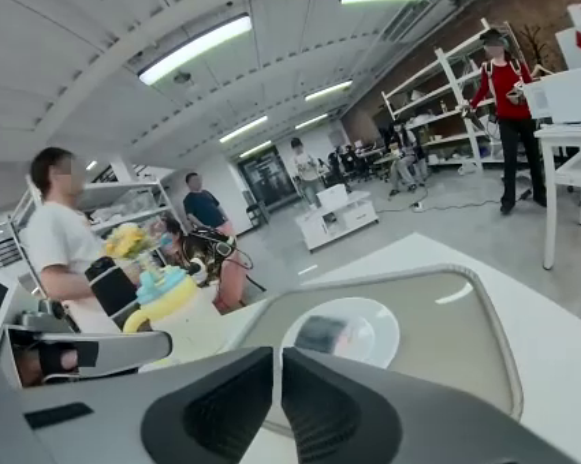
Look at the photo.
Q: Do you think the plate at pixel 371,336 or the spot at pixel 268,285 is closer to the camera?
Options: the plate at pixel 371,336 | the spot at pixel 268,285
A: the plate at pixel 371,336
Q: Report the depth value at the spot at pixel 424,78.
Options: 19.3 feet | 9.8 feet
A: 9.8 feet
Q: Estimate the camera's range to the spot at pixel 181,168.
Options: 29.6 feet | 15.2 feet
A: 15.2 feet
Q: What's the range from the camera to the spot at pixel 280,145?
Options: 77.5 feet | 169.0 feet | 35.6 feet | 16.3 feet
A: 16.3 feet
